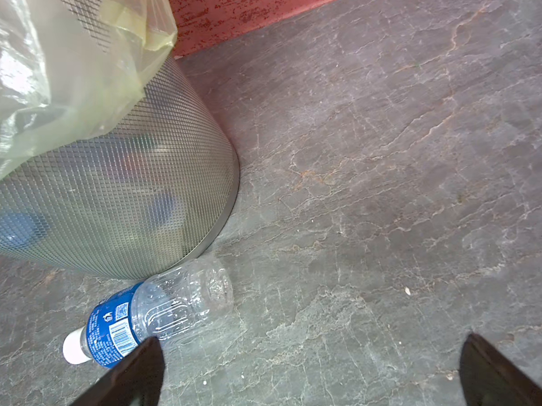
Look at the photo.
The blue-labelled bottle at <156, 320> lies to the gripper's left.
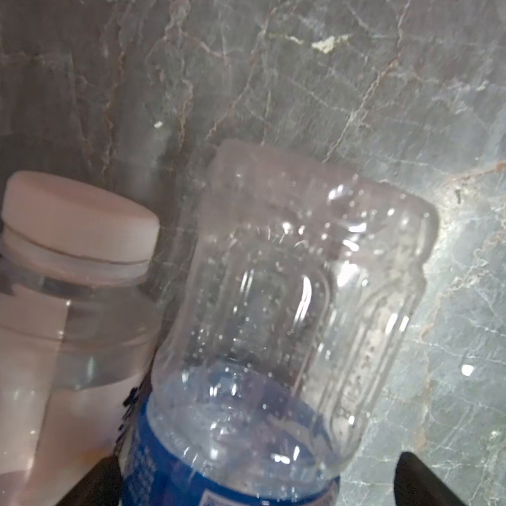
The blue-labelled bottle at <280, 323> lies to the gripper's right.
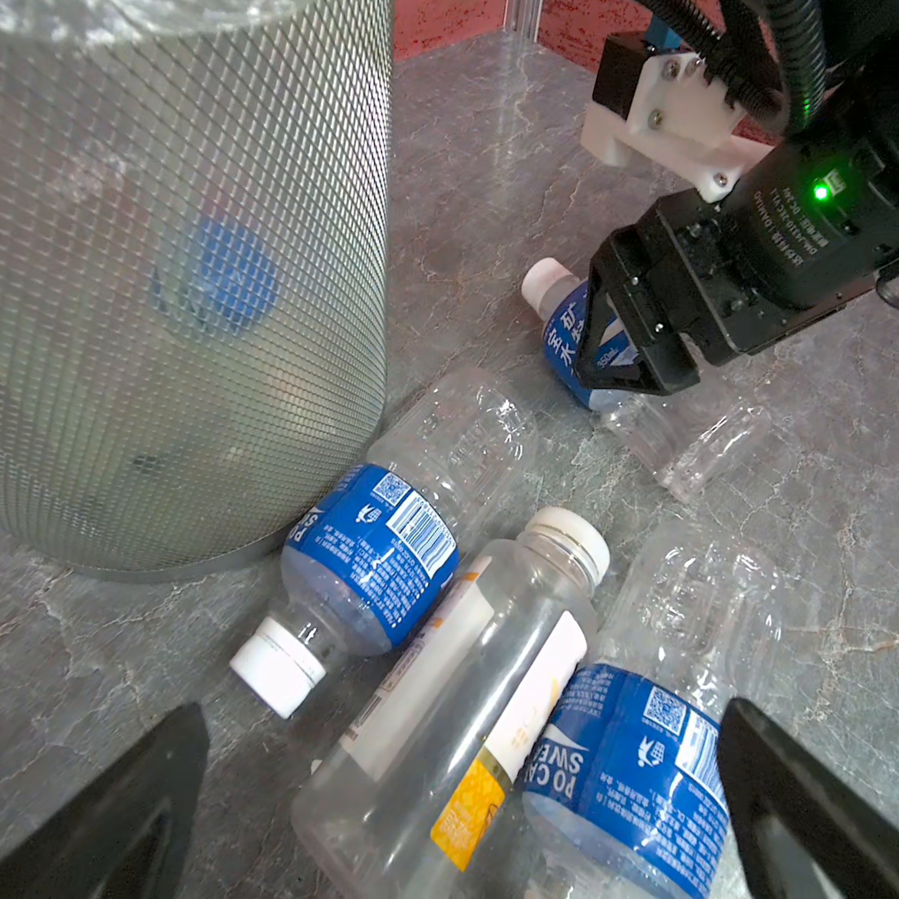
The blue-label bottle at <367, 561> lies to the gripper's left.
